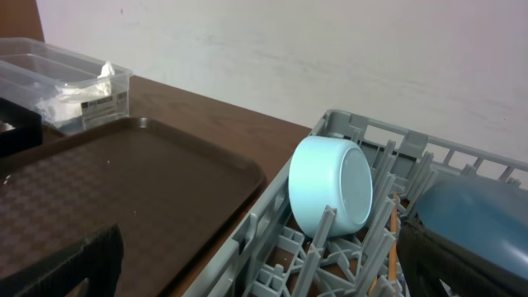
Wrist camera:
What distance lies between the white bowl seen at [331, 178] and the tips of the gripper? [centimetres] Answer in JSON.
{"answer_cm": 17.7}

